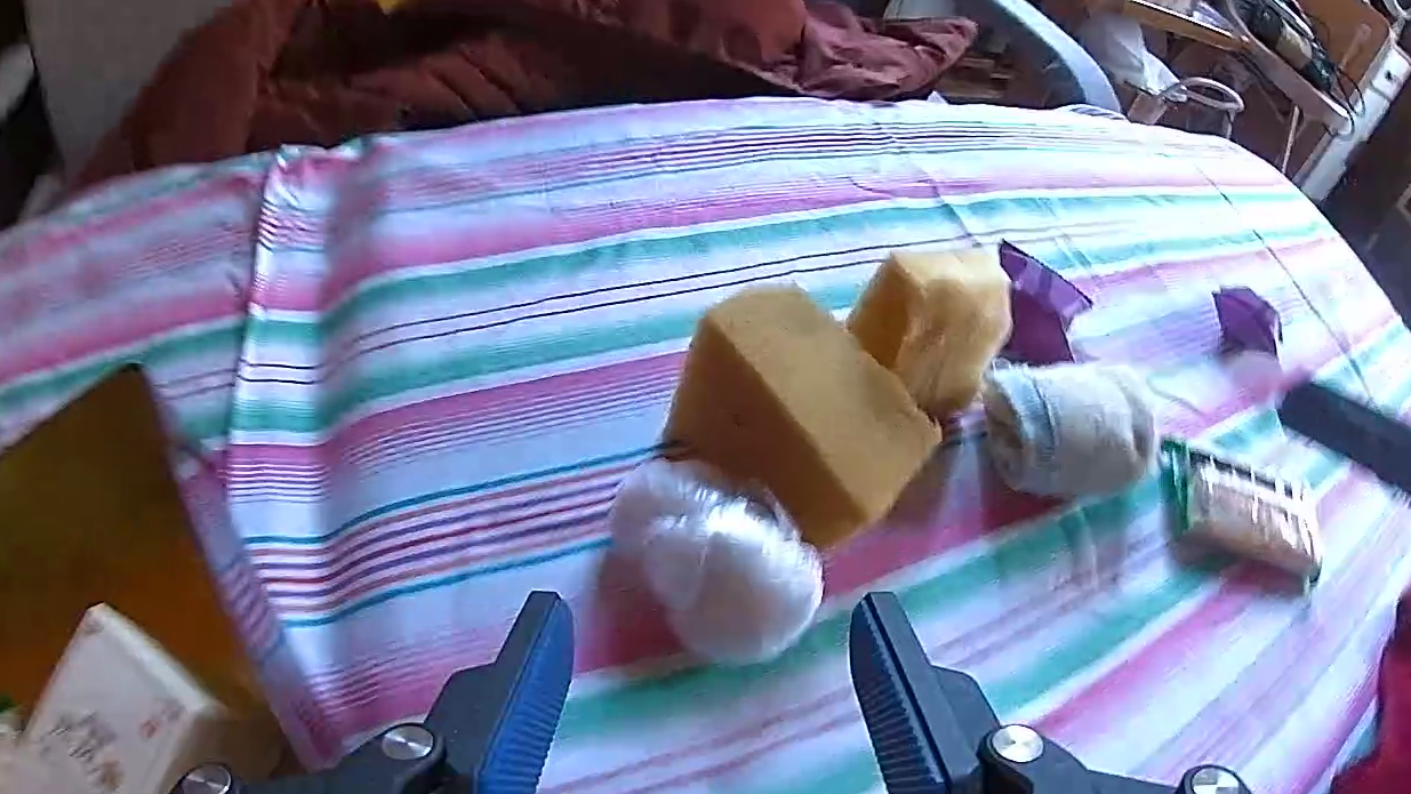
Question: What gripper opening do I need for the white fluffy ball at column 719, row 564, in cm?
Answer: 4.3 centimeters

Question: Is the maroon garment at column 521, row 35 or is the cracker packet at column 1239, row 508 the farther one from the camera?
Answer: the maroon garment

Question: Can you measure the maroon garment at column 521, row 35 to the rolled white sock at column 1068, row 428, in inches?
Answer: 15.8 inches

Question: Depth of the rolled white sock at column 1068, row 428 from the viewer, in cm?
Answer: 23.5 centimeters

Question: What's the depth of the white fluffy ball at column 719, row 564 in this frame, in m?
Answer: 0.192 meters

